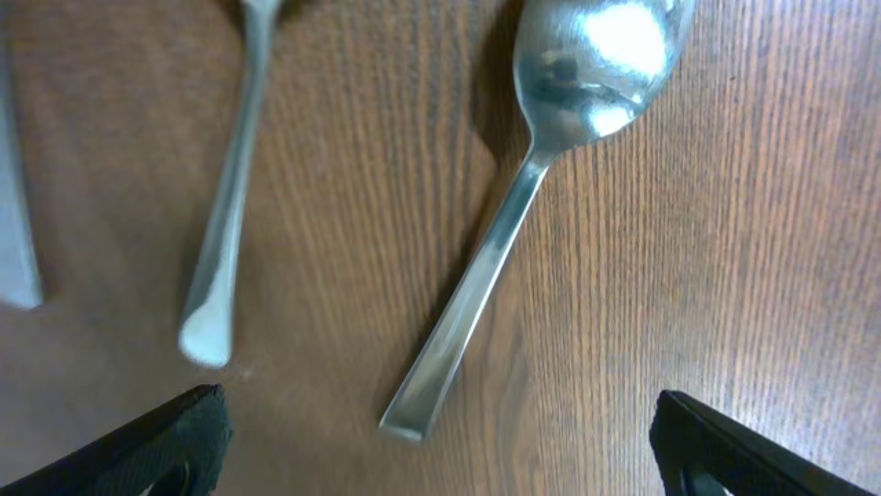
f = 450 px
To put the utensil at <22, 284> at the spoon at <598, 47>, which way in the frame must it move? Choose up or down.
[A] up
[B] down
A
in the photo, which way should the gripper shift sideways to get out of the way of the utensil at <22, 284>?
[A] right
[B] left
A
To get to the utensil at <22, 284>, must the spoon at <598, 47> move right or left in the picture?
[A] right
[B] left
B
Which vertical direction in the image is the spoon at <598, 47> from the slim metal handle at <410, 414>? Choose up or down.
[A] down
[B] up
B
